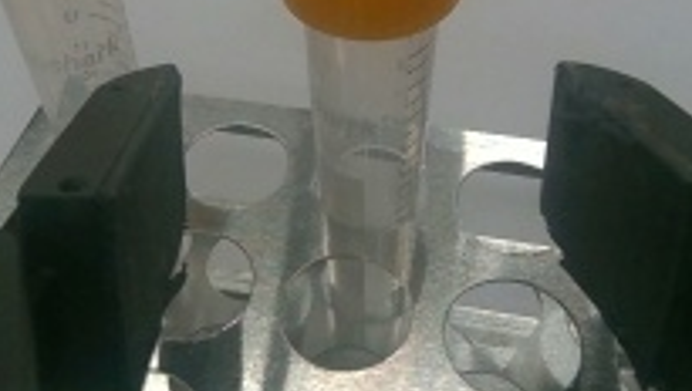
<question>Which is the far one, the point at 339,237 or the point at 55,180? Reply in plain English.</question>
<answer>Looks like the point at 339,237.</answer>
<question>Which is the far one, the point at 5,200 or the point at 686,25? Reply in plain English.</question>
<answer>Looks like the point at 686,25.</answer>
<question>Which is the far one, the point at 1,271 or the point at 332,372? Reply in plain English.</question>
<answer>Looks like the point at 332,372.</answer>
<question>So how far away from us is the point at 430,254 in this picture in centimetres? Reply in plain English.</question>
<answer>I'd estimate 11.3 centimetres.</answer>
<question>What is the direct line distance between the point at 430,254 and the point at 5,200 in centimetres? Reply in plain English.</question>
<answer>Just about 6.3 centimetres.</answer>
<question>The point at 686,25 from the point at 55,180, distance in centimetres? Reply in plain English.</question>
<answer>Around 24.5 centimetres, point to point.</answer>
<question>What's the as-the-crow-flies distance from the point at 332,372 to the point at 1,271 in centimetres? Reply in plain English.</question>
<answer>~4.8 centimetres</answer>
